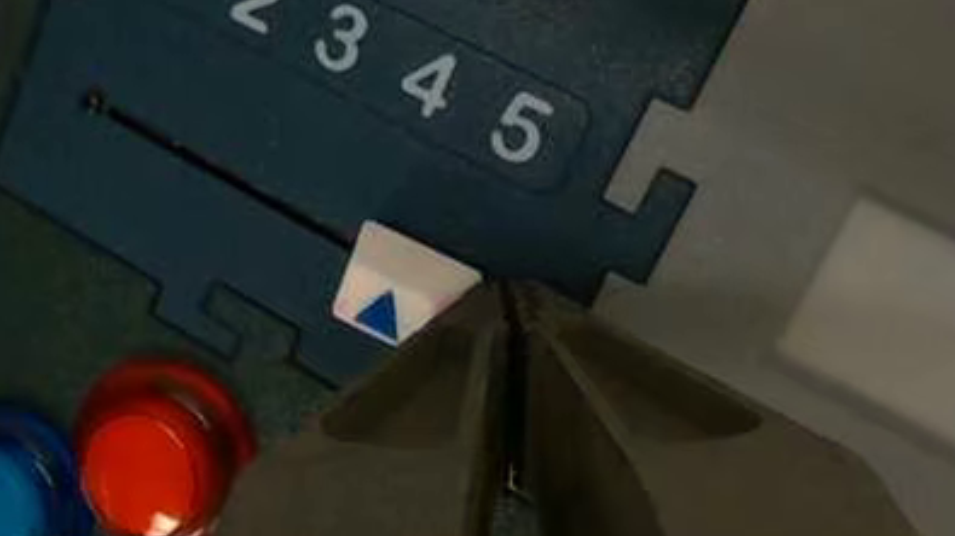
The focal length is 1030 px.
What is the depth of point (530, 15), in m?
0.147
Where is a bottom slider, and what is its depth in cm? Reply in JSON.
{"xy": [407, 281], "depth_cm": 15.1}
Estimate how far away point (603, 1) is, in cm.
14.4
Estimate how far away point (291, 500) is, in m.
0.076
